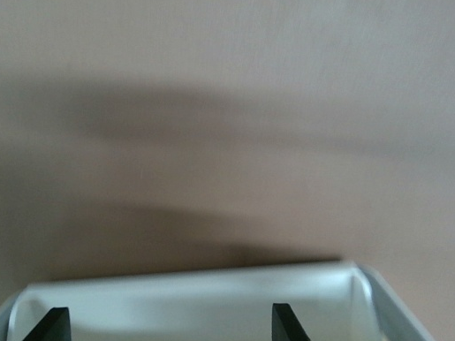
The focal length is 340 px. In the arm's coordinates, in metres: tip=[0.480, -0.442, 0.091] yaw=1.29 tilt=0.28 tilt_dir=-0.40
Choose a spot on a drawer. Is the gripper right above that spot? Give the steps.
Drawer: pixel (200, 308)
Spot straight below the gripper: (184, 222)
Error right in the picture ≈ 0.012 m
Error up in the picture ≈ -0.056 m
Picture right, in the arm's axes = (cos(yaw), sin(yaw)) = (cos(1.29), sin(1.29)) = (0.277, 0.961)
Picture up, in the arm's axes = (-sin(yaw), cos(yaw)) = (-0.961, 0.277)
Move = error right × picture right + error up × picture up = 0.012 × (0.277, 0.961) + (-0.056) × (-0.961, 0.277) = (0.057, -0.004) m
New position = tip + move = (0.480, -0.442) + (0.057, -0.004) = (0.537, -0.446) m
Distance to move = √(0.057² + (-0.004)²) = 0.057 m
Lined up (within 0.02 m)? 0.057 ≥ 0.02, so no
